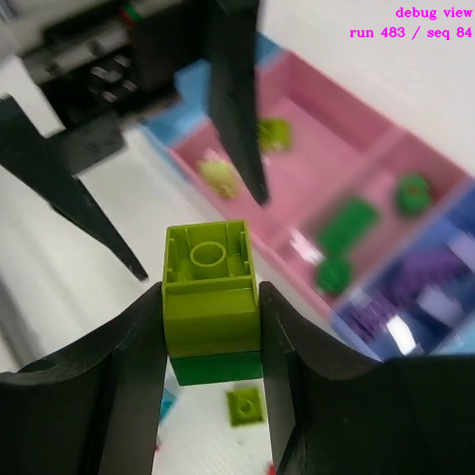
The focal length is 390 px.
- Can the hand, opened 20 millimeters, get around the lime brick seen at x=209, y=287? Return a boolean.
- False
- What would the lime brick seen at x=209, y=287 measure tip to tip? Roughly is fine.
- Approx. 49 millimeters.
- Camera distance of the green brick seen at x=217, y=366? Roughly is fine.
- Approx. 141 millimeters.
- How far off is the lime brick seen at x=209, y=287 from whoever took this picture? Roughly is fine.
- Approx. 133 millimeters.
